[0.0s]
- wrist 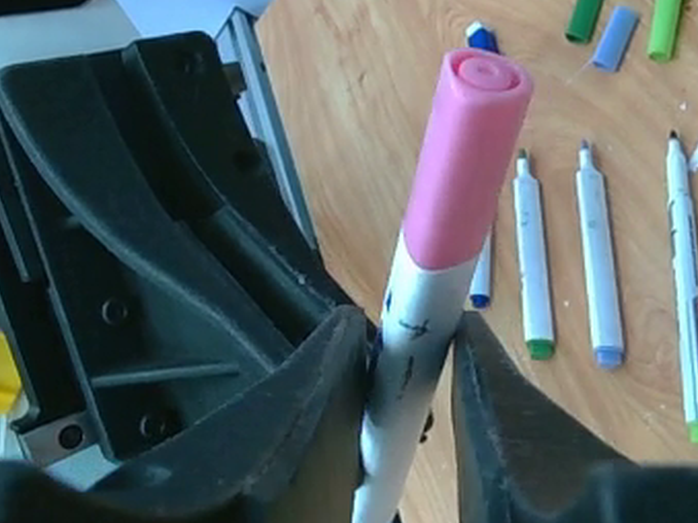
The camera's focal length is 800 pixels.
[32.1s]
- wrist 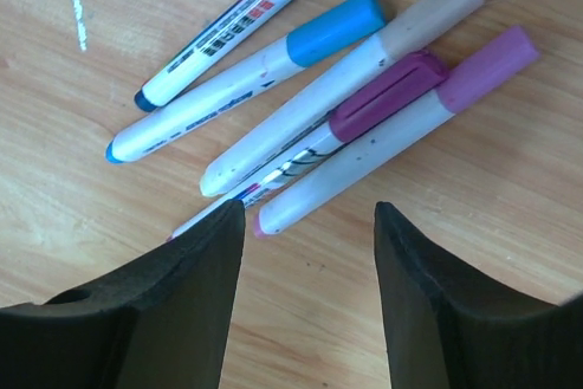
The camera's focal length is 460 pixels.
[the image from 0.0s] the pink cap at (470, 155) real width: 0.012 metres
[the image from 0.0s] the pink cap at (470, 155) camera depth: 0.106 metres
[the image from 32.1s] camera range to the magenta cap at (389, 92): 0.146 metres
